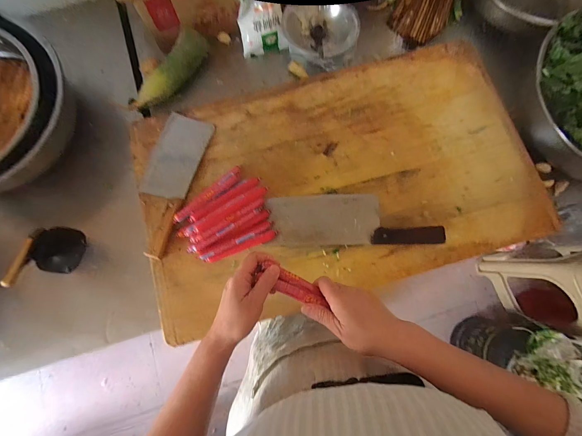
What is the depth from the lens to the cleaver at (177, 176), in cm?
48.6
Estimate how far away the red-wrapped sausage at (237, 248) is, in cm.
47.0
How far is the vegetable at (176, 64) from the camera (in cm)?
58.6
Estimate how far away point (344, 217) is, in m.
0.476
